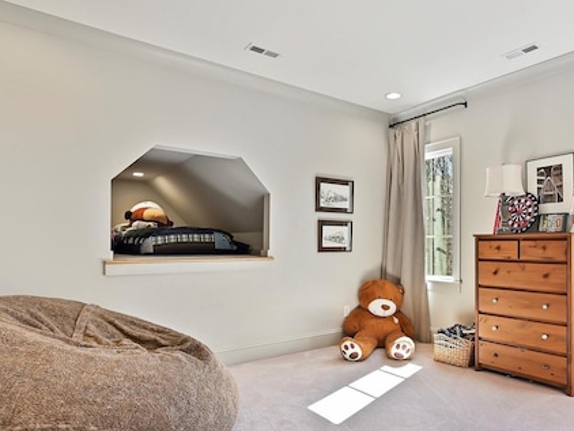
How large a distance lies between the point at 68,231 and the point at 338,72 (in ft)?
7.66

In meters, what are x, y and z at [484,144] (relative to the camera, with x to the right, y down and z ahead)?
(1.80, -0.64, 3.65)

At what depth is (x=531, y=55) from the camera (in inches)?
118

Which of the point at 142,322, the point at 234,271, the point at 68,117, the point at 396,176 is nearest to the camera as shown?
the point at 142,322

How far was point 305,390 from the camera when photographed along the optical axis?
2826 mm

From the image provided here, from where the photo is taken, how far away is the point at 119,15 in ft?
9.44

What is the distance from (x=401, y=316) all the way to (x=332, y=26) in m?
2.72

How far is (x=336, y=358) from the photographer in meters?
3.62

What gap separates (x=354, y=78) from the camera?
3.63m

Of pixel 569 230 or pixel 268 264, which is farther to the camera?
pixel 268 264

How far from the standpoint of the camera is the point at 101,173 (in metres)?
3.16

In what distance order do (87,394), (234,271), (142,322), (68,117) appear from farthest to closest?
(234,271)
(68,117)
(142,322)
(87,394)

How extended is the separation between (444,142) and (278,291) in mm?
2178

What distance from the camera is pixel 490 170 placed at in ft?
10.7

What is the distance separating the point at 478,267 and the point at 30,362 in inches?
116

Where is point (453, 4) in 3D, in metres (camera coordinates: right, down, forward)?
(0.99, -1.24, 2.45)

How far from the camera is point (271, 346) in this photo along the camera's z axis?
3.75 m

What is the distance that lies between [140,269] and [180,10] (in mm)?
1765

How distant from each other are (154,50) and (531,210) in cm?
311

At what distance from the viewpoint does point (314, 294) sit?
402 cm

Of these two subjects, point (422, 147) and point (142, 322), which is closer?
point (142, 322)

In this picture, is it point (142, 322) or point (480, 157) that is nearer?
point (142, 322)

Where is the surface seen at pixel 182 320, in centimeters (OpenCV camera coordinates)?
(-79, 83, 336)
